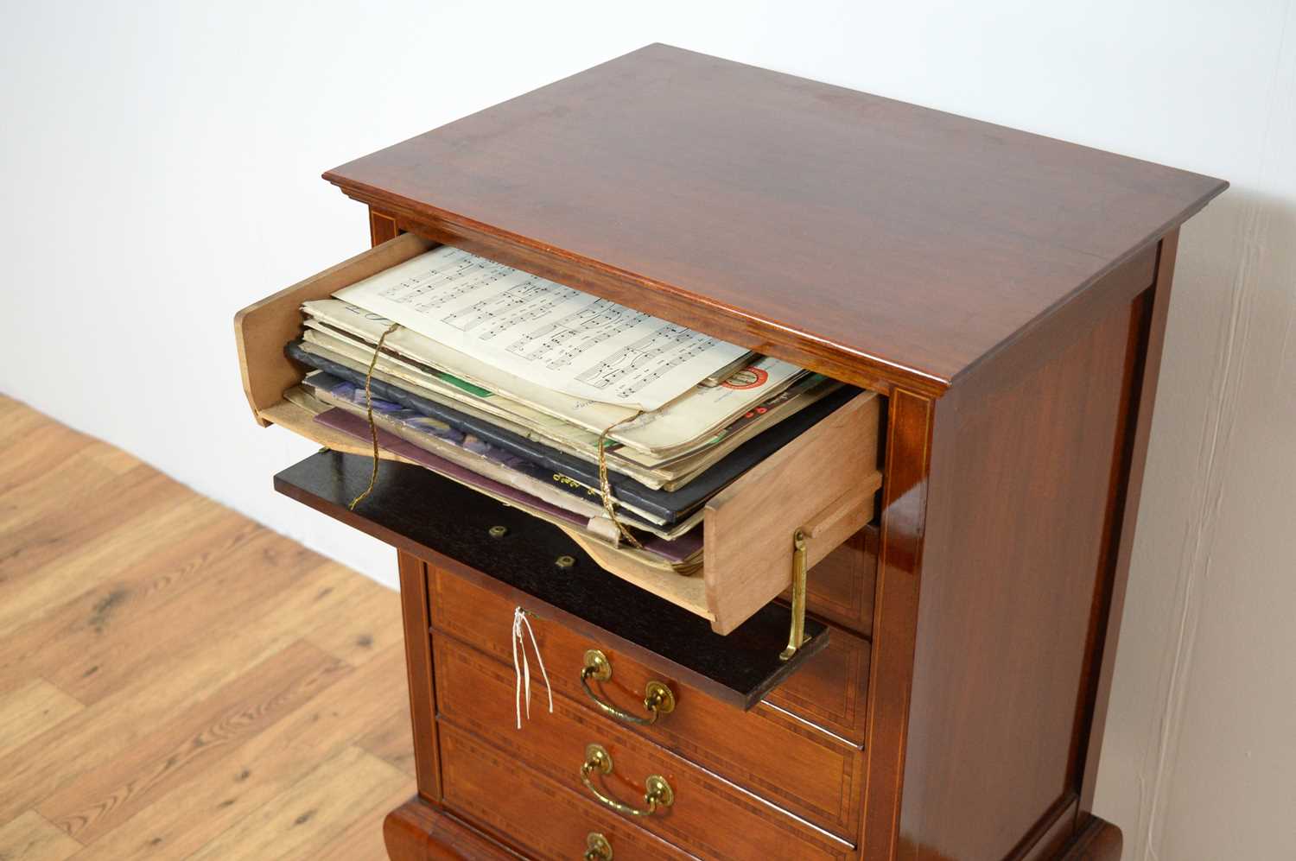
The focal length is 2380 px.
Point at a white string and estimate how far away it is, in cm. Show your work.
Location: (526, 666)
Opposite edges: (520, 607), (530, 718)
Size in the image = sqrt((530 - 520)^2 + (718 - 607)^2) = 111 px
Real size ≈ 8.6 cm
Distance from the camera = focal length * real size / size in the image = 2380 * 8.6 / 111 = 184.4 cm
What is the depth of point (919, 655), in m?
1.58
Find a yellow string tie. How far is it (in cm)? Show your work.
Location: (371, 416)
Opposite edges: (352, 510), (388, 326)
Size in the image = sqrt((388 - 352)^2 + (510 - 326)^2) = 187 px
Real size ≈ 12.9 cm
Distance from the camera = focal length * real size / size in the image = 2380 * 12.9 / 187 = 164.2 cm
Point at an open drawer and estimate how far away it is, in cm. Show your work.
Location: (733, 518)
Opposite edges: (235, 326), (852, 534)
Size in the image = sqrt((852 - 235)^2 + (534 - 326)^2) = 651 px
Real size ≈ 41.0 cm
Distance from the camera = focal length * real size / size in the image = 2380 * 41.0 / 651 = 149.9 cm
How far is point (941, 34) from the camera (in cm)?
186.2
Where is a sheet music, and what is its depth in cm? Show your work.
Location: (543, 328)
Opposite edges: (337, 293), (722, 367)
Size in the image = sqrt((722 - 337)^2 + (367 - 293)^2) = 392 px
Real size ≈ 26.9 cm
Distance from the camera = focal length * real size / size in the image = 2380 * 26.9 / 392 = 163.3 cm
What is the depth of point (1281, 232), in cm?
175.9
